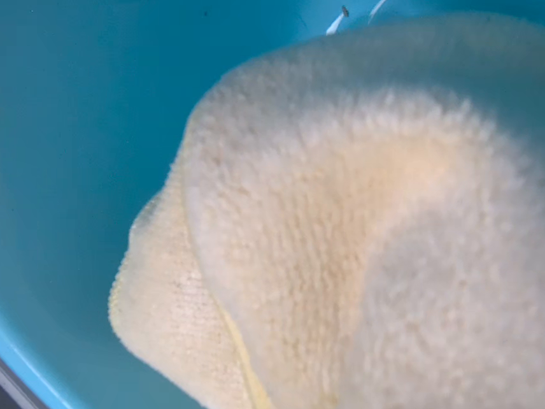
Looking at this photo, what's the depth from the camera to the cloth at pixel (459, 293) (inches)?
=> 2.1in.
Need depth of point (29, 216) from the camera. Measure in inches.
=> 4.7in.
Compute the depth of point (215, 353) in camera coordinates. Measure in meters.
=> 0.087m.
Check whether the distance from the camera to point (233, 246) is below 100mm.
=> Yep.
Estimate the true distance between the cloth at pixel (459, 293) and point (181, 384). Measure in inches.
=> 2.8in.
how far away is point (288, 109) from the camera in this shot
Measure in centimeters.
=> 6.5cm.
